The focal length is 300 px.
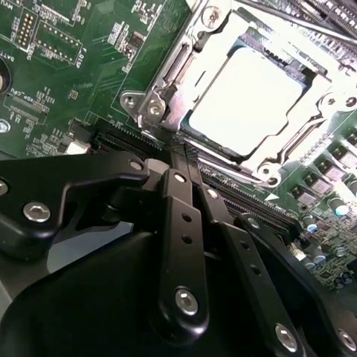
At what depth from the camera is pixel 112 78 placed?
0.455 feet

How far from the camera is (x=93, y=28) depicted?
12.6cm

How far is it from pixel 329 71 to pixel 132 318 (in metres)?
0.136

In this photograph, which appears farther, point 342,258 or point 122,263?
point 342,258

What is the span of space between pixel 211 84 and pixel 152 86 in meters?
0.027

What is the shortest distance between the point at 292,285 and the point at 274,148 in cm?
8.0

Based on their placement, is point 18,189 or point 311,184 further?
point 311,184

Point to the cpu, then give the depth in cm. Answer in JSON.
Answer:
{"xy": [246, 99], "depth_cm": 14.0}

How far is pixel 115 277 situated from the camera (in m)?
0.069

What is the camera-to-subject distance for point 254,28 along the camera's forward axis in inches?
4.96

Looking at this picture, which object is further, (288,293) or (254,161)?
(254,161)

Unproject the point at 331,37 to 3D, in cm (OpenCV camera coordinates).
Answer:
(6.6, -6.1, 13.2)

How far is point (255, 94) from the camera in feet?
0.456

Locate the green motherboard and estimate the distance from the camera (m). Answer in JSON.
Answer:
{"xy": [67, 60], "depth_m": 0.133}

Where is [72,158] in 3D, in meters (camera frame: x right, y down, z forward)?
(-0.035, -0.007, 0.095)

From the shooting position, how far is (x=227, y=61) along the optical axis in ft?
0.427

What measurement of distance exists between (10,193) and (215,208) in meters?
0.072

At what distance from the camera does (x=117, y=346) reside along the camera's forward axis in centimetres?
5.5

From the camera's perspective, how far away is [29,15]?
0.121 m
